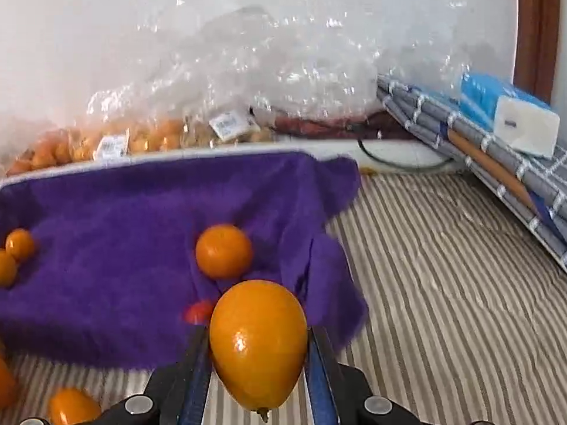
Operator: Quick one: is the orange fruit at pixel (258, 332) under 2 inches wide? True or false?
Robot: true
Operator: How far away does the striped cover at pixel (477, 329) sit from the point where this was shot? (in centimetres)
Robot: about 21.0 centimetres
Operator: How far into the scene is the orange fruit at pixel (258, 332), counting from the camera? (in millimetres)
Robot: about 105 millimetres
